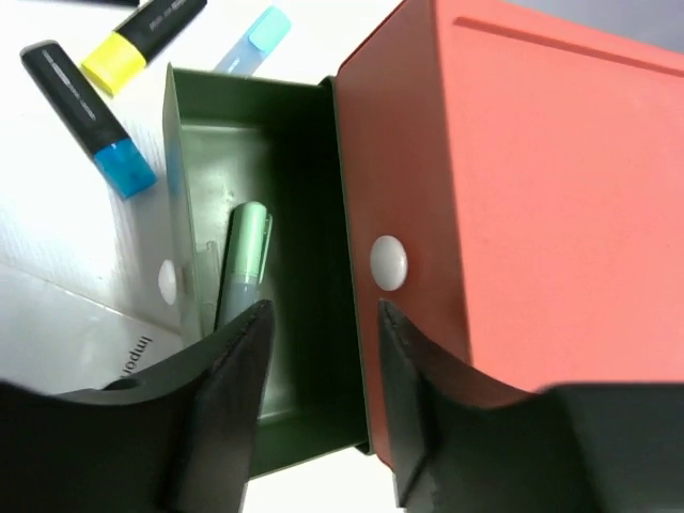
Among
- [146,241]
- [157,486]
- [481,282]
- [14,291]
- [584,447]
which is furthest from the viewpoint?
[146,241]

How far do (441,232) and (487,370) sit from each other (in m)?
0.05

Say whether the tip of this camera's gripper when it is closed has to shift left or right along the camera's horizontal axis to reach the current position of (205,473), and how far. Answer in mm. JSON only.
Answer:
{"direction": "left", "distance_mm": 19}

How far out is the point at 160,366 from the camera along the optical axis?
0.290 ft

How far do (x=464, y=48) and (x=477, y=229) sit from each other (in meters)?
0.06

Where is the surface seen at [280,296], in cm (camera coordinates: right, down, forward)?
(-3.7, 2.0, 25.4)

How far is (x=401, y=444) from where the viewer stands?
0.316 feet

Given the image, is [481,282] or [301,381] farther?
[301,381]

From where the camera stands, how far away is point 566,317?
163mm

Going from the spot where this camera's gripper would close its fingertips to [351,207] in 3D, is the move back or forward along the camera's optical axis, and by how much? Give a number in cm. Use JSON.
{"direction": "forward", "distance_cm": 4.4}

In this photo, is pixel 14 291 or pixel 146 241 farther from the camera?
pixel 146 241

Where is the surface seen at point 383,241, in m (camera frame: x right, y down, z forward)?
(0.016, -0.009, 0.165)

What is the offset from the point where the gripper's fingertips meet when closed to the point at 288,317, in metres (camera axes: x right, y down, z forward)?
(-0.027, 0.017, 0.106)

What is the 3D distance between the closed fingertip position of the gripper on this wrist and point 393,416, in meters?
0.05

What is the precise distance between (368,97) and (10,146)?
0.23 metres

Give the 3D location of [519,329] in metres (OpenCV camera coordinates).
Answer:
(0.064, 0.024, 0.150)

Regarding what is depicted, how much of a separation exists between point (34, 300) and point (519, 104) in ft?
0.95

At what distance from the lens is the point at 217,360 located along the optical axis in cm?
9.0

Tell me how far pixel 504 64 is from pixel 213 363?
5.63 inches

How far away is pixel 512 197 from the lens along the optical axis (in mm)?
151

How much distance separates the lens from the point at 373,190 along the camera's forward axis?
0.18 m

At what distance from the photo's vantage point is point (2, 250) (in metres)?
0.25

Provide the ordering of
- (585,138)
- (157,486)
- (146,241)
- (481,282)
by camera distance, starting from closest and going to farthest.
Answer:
(157,486) < (481,282) < (585,138) < (146,241)

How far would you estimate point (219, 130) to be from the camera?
239 mm

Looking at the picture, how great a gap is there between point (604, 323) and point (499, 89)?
0.349 ft

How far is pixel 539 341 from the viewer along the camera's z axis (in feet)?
0.51
